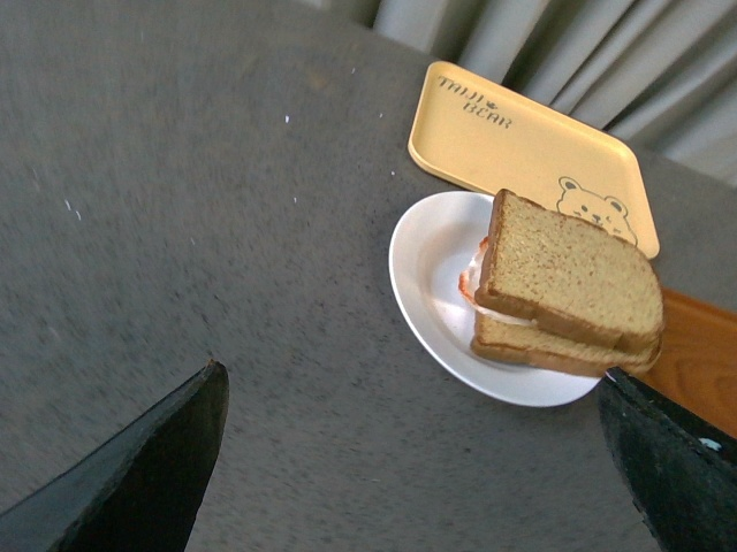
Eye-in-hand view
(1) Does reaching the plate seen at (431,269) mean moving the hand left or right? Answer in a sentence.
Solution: With respect to the fingers, the plate seen at (431,269) is located on the right.
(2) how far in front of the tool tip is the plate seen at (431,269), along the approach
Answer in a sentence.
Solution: The approach depth from the fingertips to the plate seen at (431,269) is about 26.0 centimetres.
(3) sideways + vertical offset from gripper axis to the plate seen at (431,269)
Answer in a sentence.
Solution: To center the plate seen at (431,269) on the tool axis, the gripper moves 4.4 centimetres to the right and 11.3 centimetres down.
